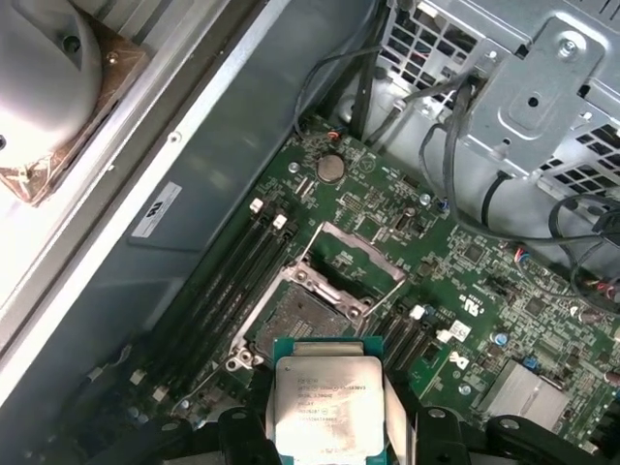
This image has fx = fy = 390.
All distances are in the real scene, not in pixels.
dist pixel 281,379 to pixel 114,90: 280 mm
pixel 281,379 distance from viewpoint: 154 mm
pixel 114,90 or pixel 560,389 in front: Pixel 560,389
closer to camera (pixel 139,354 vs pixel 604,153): Pixel 604,153
